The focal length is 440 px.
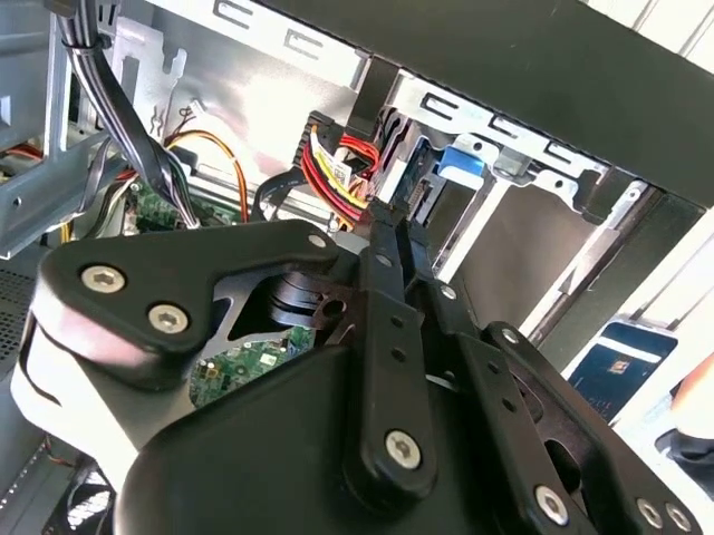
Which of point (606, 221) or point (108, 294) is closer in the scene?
point (108, 294)

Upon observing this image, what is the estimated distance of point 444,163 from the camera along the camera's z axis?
0.16 metres

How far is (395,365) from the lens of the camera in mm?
79

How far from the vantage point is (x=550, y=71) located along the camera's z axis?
13.3 cm

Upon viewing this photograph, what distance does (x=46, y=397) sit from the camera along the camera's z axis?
0.08m

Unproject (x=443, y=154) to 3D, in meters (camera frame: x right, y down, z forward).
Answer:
(0.033, -0.041, 0.165)

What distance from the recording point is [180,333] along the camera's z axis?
2.71 inches

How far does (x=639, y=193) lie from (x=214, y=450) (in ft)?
0.54

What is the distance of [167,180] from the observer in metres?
0.24

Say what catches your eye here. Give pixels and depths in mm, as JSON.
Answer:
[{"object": "blue caddy", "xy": [460, 164], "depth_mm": 162}]

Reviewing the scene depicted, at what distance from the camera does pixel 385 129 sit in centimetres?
23.9

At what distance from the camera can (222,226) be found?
0.10 m

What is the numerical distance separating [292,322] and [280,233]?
22 mm

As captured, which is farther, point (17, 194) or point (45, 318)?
point (17, 194)

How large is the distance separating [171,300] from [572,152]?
0.451 feet

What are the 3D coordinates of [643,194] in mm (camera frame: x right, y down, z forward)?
(104, -26, 158)

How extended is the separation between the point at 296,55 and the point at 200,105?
0.20 meters

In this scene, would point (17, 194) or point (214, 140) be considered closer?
point (17, 194)
